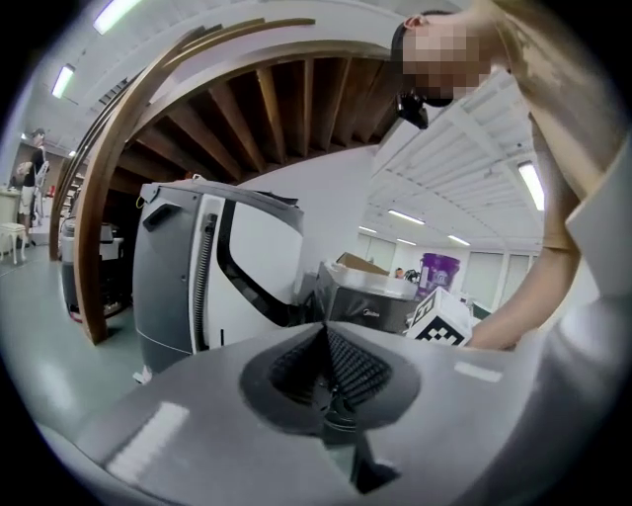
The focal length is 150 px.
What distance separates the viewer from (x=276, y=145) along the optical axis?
4.005ft

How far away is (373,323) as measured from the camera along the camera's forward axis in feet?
1.192

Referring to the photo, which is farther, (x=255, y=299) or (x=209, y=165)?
(x=209, y=165)

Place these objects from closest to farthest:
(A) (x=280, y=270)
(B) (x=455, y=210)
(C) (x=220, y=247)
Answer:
(C) (x=220, y=247) → (A) (x=280, y=270) → (B) (x=455, y=210)

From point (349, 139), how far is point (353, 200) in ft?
2.442

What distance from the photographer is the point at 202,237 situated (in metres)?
0.384

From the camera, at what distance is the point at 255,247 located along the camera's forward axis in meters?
0.452

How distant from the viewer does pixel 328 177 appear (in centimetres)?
172.6

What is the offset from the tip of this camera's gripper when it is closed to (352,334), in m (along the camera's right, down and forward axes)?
(0.013, 0.001, -0.023)

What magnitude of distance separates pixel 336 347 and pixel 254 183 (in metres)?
1.884

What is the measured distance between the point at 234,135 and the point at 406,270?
6.948 meters

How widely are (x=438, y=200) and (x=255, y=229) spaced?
3.747m

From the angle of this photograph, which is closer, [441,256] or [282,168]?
[441,256]

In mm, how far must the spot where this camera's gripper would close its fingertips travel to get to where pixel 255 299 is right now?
426

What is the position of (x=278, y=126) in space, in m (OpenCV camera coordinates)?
(-0.346, -1.069, 1.037)

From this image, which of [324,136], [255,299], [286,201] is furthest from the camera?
[324,136]

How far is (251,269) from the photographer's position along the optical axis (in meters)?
0.450

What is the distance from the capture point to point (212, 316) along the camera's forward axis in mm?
396

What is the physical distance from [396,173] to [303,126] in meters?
2.082

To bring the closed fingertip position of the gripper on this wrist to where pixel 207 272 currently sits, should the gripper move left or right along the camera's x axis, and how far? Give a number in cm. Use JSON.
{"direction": "left", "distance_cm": 35.0}

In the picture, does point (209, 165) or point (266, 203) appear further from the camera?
point (209, 165)

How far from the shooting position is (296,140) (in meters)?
1.300

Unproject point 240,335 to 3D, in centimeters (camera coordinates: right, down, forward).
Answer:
(-26.9, 29.4, 43.2)

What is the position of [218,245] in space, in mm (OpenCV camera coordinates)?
(-306, -13, 403)

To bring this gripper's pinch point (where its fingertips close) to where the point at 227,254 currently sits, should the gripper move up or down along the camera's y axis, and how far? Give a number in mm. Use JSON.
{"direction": "up", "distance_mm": 39}

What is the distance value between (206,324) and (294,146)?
171.1cm

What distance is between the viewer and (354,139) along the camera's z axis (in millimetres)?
1631
